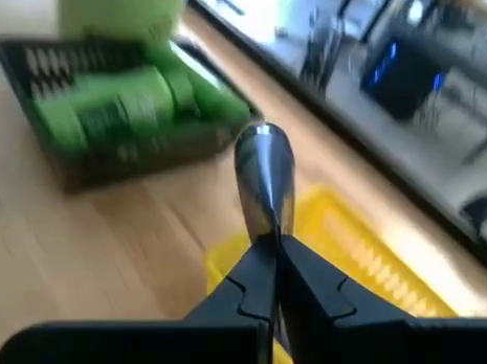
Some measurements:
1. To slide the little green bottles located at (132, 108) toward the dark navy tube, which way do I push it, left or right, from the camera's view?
right
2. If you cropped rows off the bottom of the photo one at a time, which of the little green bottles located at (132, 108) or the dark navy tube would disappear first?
the dark navy tube
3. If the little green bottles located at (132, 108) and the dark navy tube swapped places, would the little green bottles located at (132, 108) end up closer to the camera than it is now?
yes
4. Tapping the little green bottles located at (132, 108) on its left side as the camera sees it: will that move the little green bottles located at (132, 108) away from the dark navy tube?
no
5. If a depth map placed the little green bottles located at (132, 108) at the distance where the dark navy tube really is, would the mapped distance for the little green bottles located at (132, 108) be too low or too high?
too low
